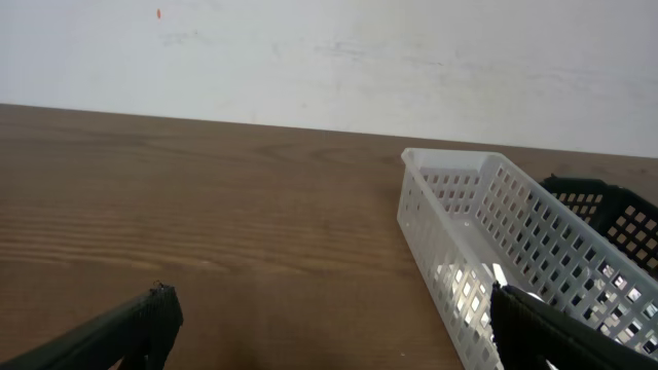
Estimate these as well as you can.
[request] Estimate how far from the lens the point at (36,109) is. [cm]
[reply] Looks like 55.3 cm.
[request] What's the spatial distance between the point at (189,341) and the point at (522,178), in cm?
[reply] They're about 34.9 cm apart.
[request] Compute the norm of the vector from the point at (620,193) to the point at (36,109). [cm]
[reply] Best guess: 84.5 cm.
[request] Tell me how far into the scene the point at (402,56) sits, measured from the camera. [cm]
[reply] The camera is 55.4 cm from the point at (402,56).
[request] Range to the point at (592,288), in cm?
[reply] 27.0 cm.
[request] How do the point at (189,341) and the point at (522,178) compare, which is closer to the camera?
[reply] Closer: the point at (189,341)
